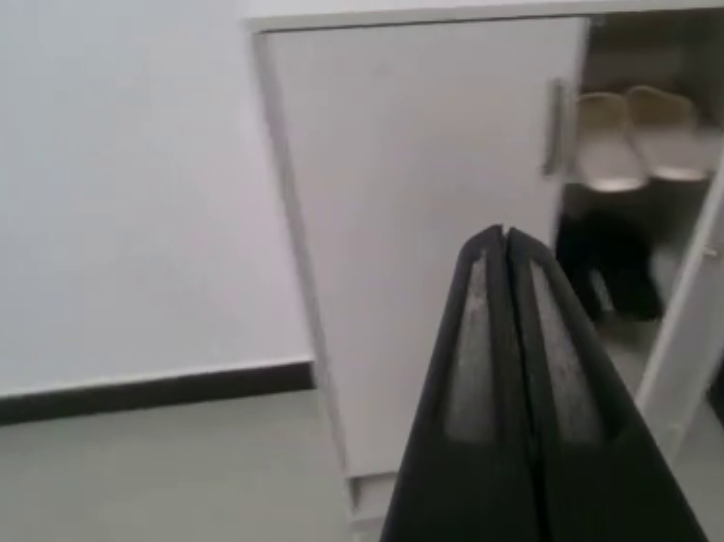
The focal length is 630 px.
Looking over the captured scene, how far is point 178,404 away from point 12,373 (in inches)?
10.59

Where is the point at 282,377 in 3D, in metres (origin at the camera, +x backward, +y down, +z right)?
(-1.200, 0.196, -0.142)

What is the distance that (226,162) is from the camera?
90.4cm

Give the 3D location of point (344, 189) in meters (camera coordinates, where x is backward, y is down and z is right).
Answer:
(-0.583, -0.074, -0.014)

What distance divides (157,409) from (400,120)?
0.885 metres

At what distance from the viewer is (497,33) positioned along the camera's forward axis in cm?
49.7

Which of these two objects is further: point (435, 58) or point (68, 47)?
point (68, 47)

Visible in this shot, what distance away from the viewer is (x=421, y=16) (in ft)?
1.577

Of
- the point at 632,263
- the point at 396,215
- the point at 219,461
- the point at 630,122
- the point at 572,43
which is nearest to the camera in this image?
the point at 572,43

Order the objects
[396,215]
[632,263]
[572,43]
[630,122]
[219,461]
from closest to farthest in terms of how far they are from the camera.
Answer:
[572,43] → [396,215] → [630,122] → [632,263] → [219,461]

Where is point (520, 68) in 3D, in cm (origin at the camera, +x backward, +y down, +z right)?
(-51.9, -17.1, 13.3)

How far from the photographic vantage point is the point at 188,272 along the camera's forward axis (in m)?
1.029

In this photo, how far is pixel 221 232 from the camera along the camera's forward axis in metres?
0.981

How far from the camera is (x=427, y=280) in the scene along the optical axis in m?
0.675

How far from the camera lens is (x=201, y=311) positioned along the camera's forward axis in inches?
42.88

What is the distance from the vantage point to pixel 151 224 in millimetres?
967

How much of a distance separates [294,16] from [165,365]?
32.80 inches

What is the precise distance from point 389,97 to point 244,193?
453 mm

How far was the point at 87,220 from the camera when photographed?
95.6cm

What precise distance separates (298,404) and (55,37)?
2.330 feet

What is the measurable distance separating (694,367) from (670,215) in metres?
0.231

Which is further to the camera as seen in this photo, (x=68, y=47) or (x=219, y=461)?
(x=219, y=461)

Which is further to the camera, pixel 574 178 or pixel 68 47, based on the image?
pixel 68 47
